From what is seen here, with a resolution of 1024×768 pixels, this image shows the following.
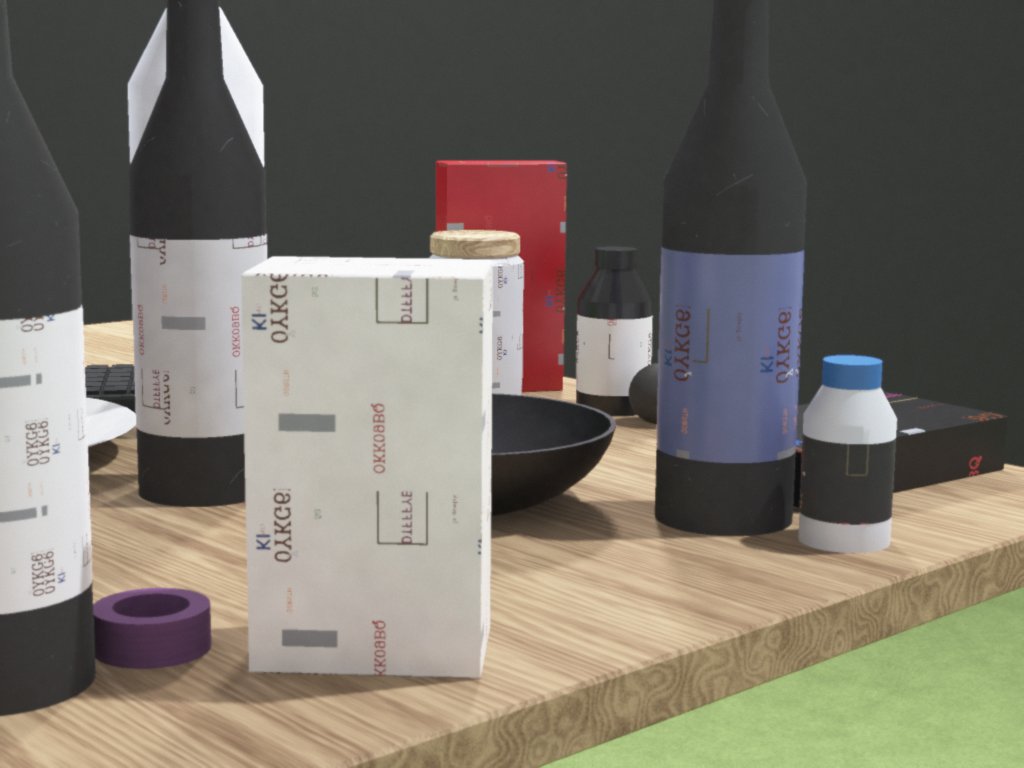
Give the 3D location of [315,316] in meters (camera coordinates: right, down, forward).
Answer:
(-0.076, -0.026, 0.635)

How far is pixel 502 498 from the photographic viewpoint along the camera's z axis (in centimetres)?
87.1

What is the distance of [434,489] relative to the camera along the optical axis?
25.41 inches

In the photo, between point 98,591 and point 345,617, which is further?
point 98,591

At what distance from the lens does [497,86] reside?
11.351ft

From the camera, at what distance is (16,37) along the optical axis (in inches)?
125.29

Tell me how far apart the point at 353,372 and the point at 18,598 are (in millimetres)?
151

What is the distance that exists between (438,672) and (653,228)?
300.8 cm

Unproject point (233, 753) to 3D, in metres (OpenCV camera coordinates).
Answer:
(-0.099, 0.132, 0.584)

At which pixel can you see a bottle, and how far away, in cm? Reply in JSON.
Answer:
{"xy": [848, 460], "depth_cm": 83.4}

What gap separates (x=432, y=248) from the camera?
3.901 feet

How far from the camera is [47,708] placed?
62.4 cm

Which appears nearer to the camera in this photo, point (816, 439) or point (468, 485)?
point (468, 485)

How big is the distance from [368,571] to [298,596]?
30mm

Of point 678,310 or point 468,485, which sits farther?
point 678,310

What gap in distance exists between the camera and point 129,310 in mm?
3334

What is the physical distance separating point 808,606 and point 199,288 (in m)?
0.373

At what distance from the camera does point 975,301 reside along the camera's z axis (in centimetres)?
386.5
